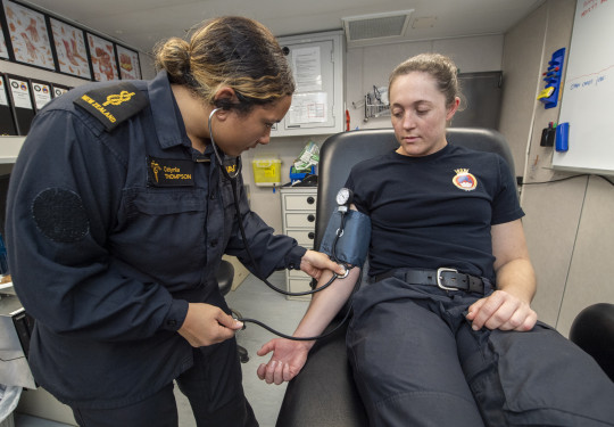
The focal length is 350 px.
The surface at 418,211 sits 882 mm from the camera.
The navy blue jacket sits 610 mm from the camera.
The blood pressure cuff at 347,238 sits 881 mm from the camera.
